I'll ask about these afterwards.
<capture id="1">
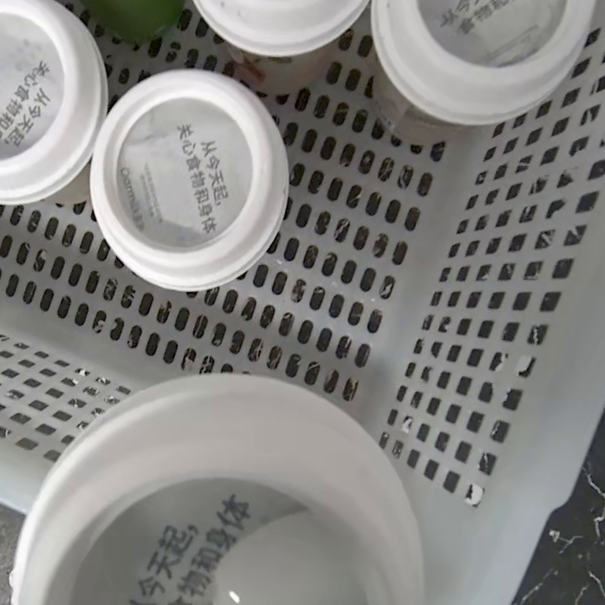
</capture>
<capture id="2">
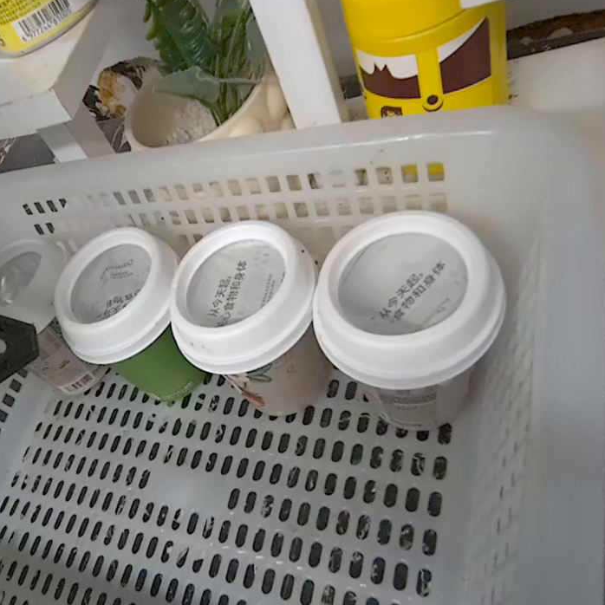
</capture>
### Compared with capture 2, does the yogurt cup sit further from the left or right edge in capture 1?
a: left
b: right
b

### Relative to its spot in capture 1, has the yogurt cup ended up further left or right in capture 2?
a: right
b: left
a

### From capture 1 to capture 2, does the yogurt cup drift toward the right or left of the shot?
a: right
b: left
a

